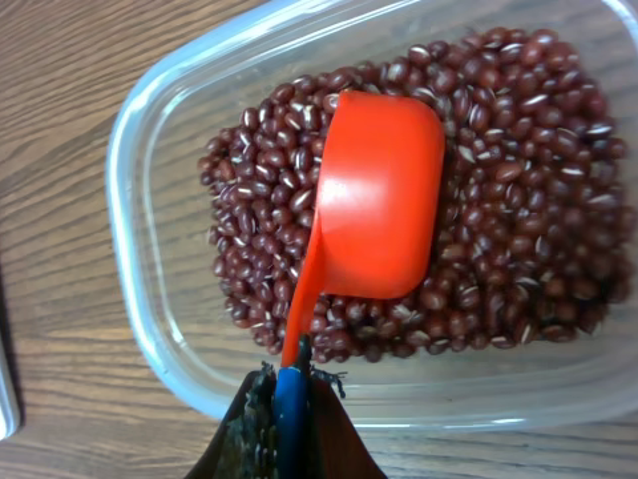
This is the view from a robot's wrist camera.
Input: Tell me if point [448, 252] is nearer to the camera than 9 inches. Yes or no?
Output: Yes
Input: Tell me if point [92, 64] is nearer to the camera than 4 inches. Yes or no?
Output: No
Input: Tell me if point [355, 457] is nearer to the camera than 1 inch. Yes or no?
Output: No
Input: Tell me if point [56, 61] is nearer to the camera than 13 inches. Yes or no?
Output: Yes
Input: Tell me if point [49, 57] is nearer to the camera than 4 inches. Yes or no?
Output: No
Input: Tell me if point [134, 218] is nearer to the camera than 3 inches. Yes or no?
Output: No
